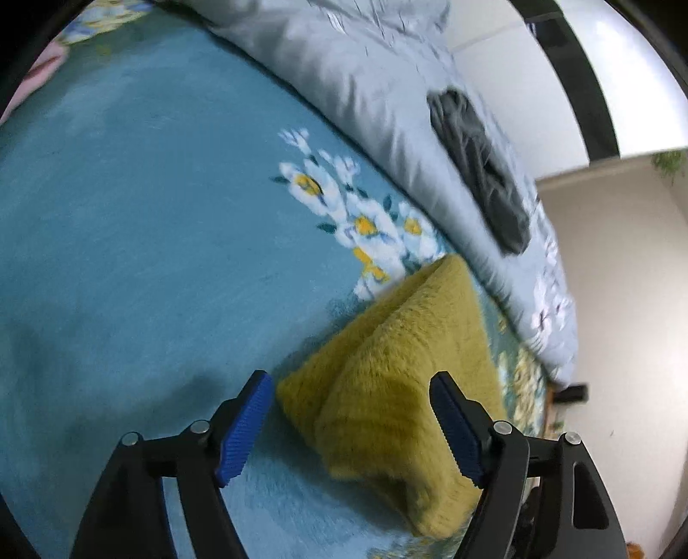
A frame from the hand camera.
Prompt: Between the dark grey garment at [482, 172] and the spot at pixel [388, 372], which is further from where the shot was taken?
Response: The dark grey garment at [482, 172].

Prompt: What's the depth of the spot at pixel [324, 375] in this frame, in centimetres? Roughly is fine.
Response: 16 centimetres.

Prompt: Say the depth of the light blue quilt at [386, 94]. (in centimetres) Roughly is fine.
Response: 22 centimetres.

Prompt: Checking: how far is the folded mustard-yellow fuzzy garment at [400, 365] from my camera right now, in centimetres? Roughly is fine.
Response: 13 centimetres.

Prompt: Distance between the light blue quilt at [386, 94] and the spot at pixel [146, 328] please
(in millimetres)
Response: 302 millimetres.

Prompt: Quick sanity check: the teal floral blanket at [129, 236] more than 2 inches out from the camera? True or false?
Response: True.

